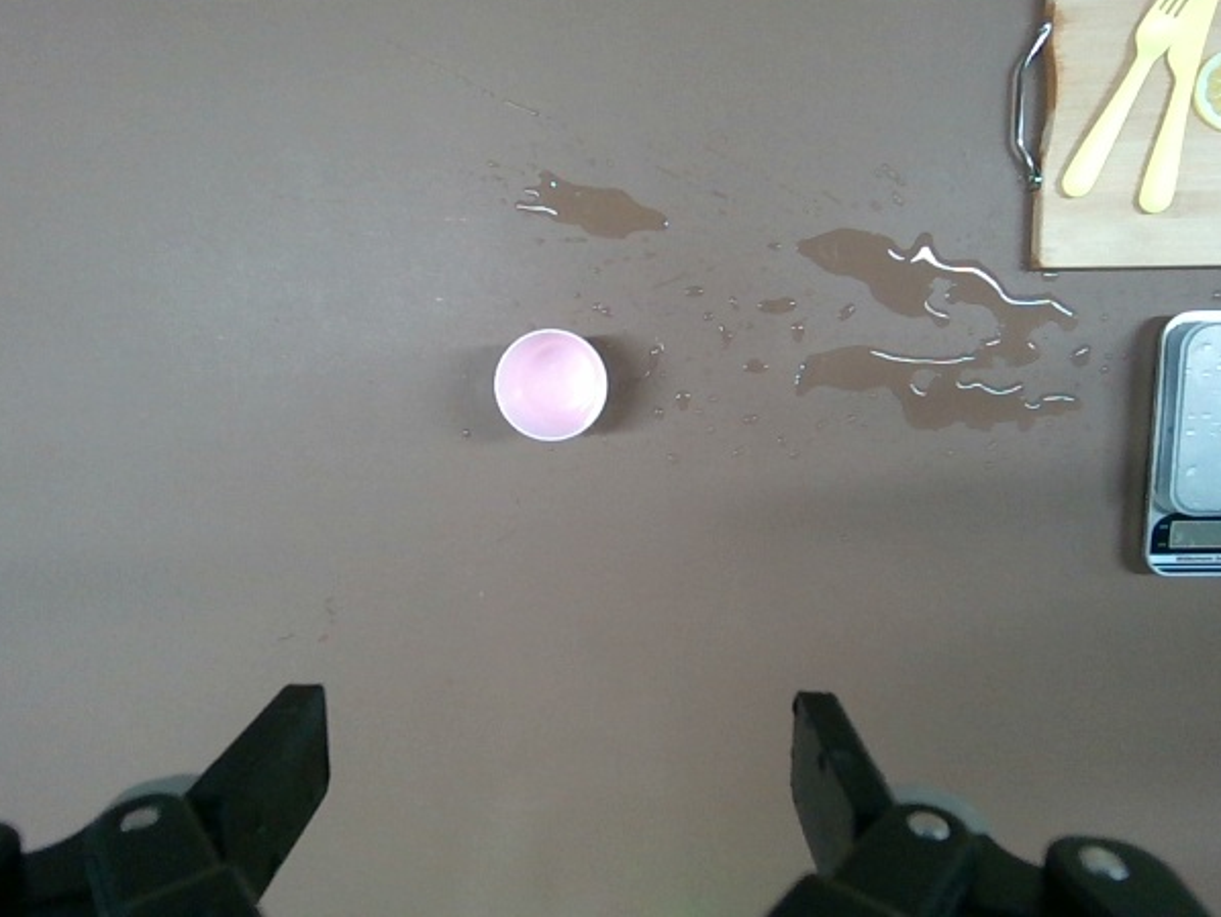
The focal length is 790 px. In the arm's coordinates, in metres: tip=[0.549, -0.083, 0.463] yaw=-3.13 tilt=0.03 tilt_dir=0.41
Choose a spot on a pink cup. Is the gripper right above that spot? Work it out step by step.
Pink cup: pixel (550, 384)
Going straight down, the gripper lands at: (619, 454)
Error right in the image ~ -0.048 m
Error up in the image ~ 0.058 m
Image right, in the arm's axes = (cos(yaw), sin(yaw)) = (cos(-3.13), sin(-3.13)) = (-1.000, -0.012)
Image up, in the arm's axes = (-sin(yaw), cos(yaw)) = (0.012, -1.000)
Move = error right * image right + error up * image up = -0.048 * (-1.000, -0.012) + 0.058 * (0.012, -1.000) = (0.049, -0.057) m
Target = tip + move = (0.549, -0.083) + (0.049, -0.057) = (0.598, -0.140) m
Length of the move = sqrt(0.049**2 + (-0.057)**2) = 0.075 m
Lined up (within 0.02 m)? 0.075 >= 0.02, so no
